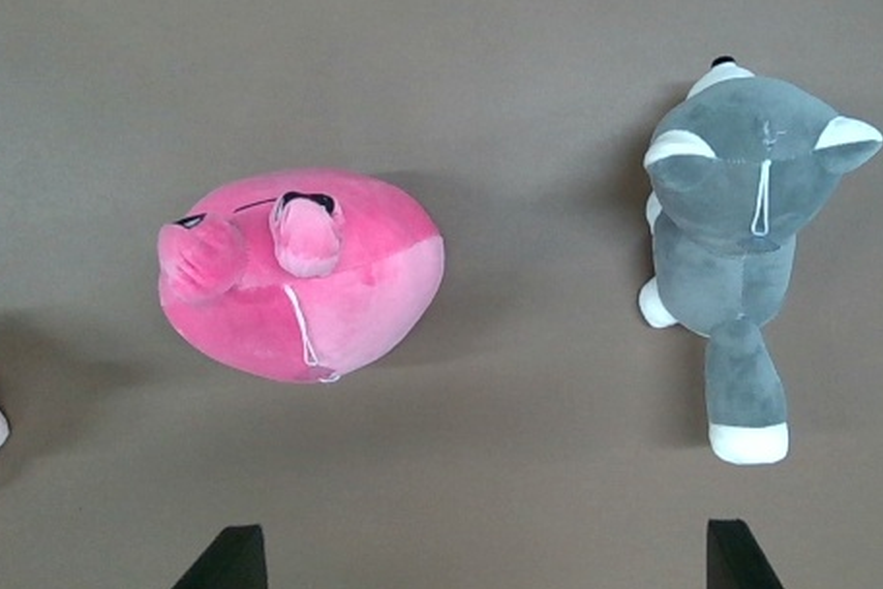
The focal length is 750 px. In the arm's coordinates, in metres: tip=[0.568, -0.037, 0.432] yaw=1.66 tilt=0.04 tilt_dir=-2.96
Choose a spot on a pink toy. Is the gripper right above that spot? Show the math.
Pink toy: at (297, 278)
Going straight down, the gripper lands at: (521, 297)
Offset right in the image ≈ -0.129 m
Offset up in the image ≈ 0.032 m
Image right, in the arm's axes = (cos(yaw), sin(yaw)) = (cos(1.66), sin(1.66)) = (-0.089, 0.996)
Image up, in the arm's axes = (-sin(yaw), cos(yaw)) = (-0.996, -0.089)
Move = offset right × image right + offset up × image up = -0.129 × (-0.089, 0.996) + 0.032 × (-0.996, -0.089) = (-0.020, -0.131) m
Target = tip + move = (0.568, -0.037) + (-0.020, -0.131) = (0.548, -0.168) m
Length of the move = √((-0.020)² + (-0.131)²) = 0.133 m
Lined up (within 0.02 m)? 0.133 ≥ 0.02, so no
